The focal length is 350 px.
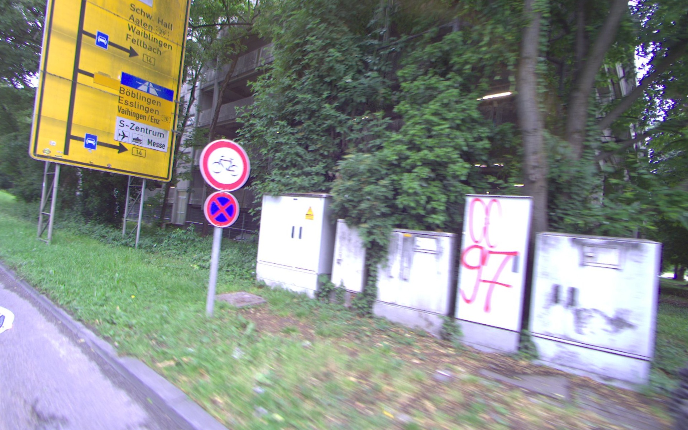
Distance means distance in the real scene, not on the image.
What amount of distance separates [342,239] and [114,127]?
7.68 m

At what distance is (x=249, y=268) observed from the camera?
772 centimetres

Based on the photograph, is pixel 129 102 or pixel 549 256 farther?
pixel 129 102

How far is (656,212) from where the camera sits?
4.79 m

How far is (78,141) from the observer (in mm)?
8922

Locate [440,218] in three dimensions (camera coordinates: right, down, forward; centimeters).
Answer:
(135, -9, 502)

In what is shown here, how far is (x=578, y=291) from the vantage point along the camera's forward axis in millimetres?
4097

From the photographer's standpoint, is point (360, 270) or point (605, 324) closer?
point (605, 324)

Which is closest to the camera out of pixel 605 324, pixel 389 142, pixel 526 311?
pixel 605 324

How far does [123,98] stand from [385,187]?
8411mm

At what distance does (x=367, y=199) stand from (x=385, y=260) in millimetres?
962

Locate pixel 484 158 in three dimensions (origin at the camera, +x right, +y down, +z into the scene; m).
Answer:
(2.16, -0.99, 5.51)

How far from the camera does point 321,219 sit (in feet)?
20.2

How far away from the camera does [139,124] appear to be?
999 cm

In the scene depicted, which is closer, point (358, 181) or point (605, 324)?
point (605, 324)

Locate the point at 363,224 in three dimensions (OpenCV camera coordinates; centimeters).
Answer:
(28, 0, 551)

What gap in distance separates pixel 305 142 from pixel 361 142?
137cm

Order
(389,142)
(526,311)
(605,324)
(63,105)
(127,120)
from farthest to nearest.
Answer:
1. (127,120)
2. (63,105)
3. (389,142)
4. (526,311)
5. (605,324)

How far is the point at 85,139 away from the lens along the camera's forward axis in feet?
29.7

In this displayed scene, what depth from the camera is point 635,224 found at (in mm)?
4627

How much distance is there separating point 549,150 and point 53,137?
419 inches

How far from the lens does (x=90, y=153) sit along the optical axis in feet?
30.1

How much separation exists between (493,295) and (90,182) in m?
16.2
